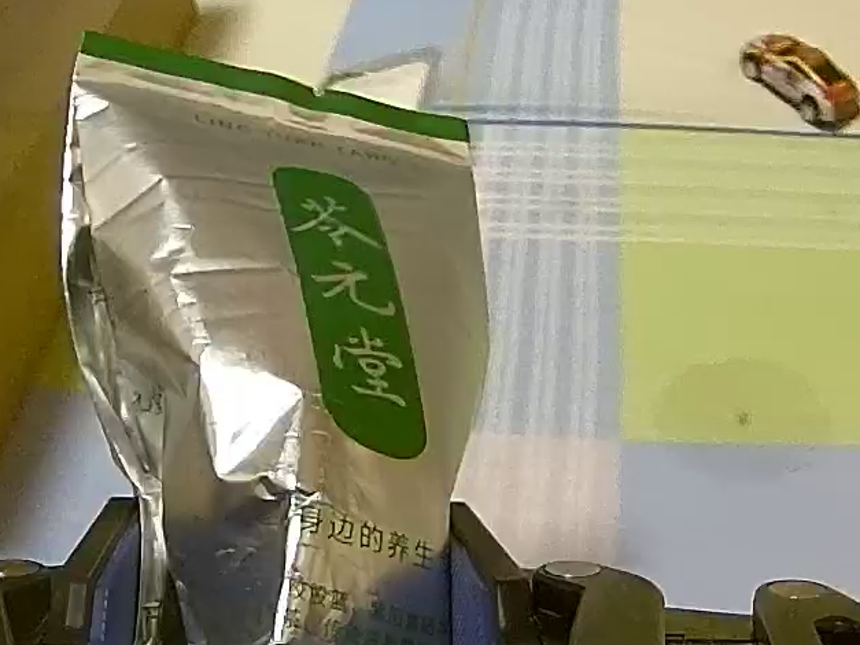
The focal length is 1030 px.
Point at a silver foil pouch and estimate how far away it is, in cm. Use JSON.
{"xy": [270, 249], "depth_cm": 14.1}
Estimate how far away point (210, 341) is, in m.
0.128
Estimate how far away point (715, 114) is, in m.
0.443
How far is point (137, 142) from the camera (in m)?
0.151
